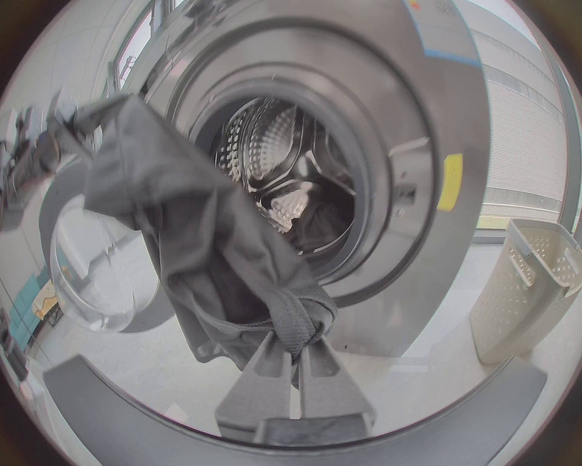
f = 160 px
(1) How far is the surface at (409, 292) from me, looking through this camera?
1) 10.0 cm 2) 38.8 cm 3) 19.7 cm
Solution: 3
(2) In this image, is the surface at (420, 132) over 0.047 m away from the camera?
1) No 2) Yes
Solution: 2
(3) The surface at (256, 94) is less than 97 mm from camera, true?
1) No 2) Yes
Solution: 1
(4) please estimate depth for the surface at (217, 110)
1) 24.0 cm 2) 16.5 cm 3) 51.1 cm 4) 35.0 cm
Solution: 2
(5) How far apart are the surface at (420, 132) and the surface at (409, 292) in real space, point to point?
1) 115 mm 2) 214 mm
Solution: 2
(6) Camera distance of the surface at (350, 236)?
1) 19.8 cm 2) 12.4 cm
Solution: 1
